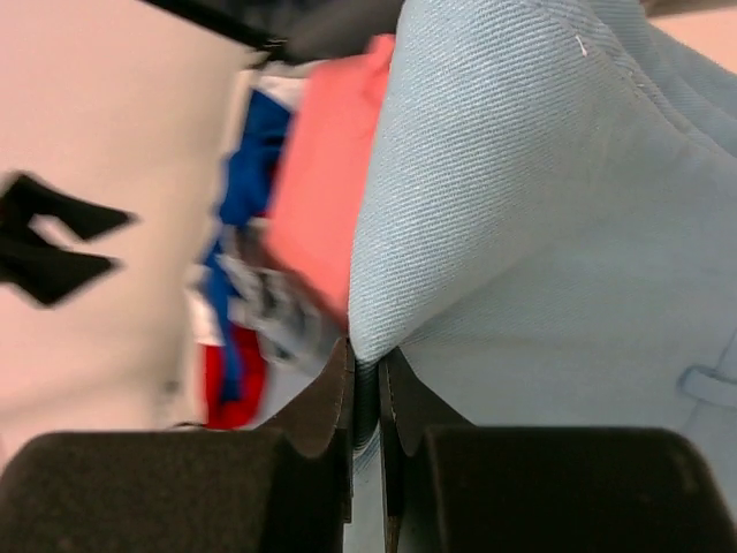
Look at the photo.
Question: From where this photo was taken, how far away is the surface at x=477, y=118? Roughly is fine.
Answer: 11 cm

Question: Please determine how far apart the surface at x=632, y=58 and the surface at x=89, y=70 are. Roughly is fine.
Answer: 94 cm

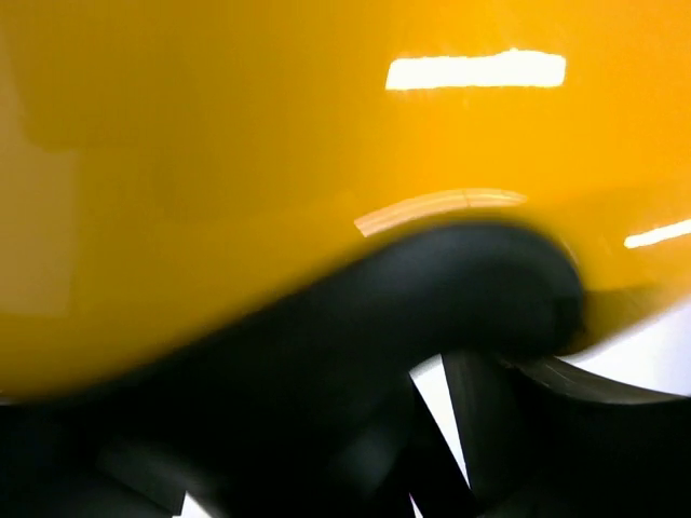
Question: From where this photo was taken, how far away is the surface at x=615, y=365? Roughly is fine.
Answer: 38 cm

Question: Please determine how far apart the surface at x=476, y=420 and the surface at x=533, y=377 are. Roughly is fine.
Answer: 4 cm

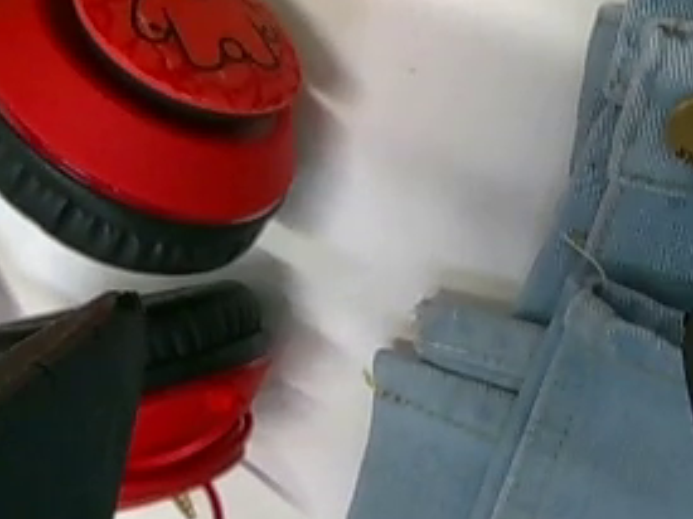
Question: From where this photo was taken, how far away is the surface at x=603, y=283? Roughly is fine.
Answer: 23 cm

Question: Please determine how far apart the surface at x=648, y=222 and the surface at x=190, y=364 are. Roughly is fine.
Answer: 12 cm

